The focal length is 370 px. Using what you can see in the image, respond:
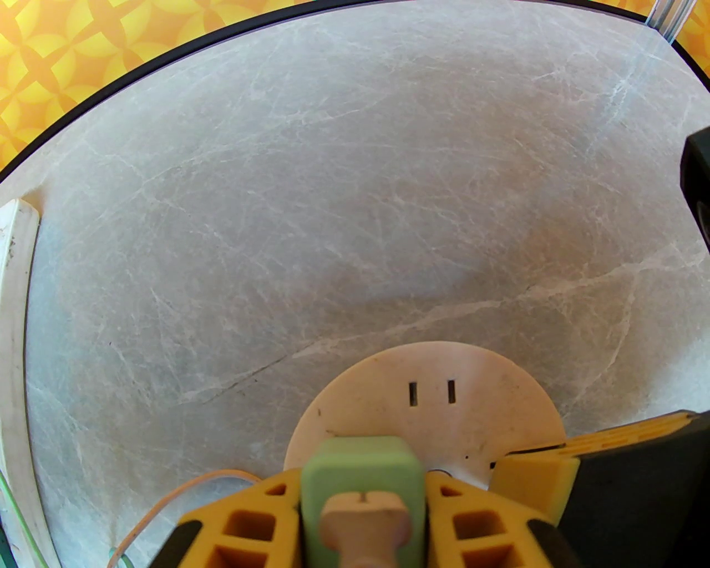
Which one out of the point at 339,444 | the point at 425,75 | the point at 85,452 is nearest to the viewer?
the point at 339,444

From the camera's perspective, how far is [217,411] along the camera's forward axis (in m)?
0.145

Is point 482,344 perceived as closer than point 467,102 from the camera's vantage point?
Yes

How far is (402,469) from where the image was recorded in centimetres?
6.6

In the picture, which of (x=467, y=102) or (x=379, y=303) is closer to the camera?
(x=379, y=303)

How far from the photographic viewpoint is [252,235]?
164 mm

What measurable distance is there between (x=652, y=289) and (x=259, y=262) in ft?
0.648

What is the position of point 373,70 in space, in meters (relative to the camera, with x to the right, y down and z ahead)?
(0.011, -0.131, 0.186)

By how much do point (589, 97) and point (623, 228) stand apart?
98 millimetres

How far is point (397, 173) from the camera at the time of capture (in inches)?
6.57

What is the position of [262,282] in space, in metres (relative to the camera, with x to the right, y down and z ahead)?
(-0.040, -0.006, 0.158)

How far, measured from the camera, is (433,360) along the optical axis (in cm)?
11.6

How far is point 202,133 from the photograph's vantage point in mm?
183

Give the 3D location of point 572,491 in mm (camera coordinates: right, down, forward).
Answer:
(48, 42, 61)

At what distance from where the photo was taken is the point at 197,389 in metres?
0.148

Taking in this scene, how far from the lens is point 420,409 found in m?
0.112

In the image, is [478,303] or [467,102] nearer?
[478,303]

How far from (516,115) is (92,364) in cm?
26.5

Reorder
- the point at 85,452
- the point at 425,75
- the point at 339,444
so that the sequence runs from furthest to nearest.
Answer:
the point at 425,75
the point at 85,452
the point at 339,444

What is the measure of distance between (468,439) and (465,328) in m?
0.051

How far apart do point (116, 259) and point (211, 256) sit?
0.062 meters

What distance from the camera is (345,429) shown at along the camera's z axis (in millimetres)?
112

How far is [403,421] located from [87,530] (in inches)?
7.54
